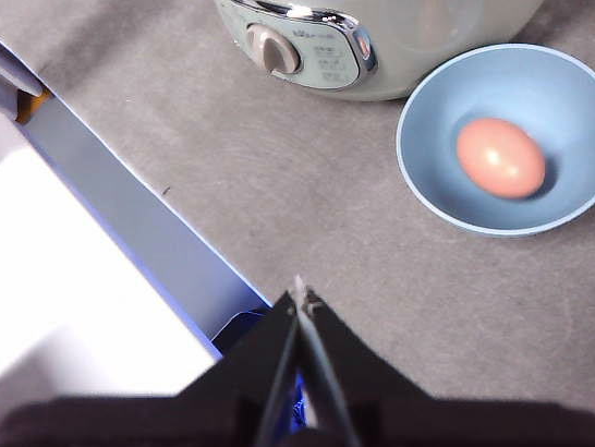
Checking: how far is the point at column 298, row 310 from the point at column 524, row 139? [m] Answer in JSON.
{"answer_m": 0.240}
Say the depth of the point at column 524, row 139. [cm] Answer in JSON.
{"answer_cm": 29.8}
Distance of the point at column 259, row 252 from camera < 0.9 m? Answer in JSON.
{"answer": true}
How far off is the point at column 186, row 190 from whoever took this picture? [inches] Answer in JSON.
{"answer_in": 15.8}
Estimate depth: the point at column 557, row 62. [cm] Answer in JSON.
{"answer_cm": 28.8}
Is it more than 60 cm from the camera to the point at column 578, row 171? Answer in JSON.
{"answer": false}
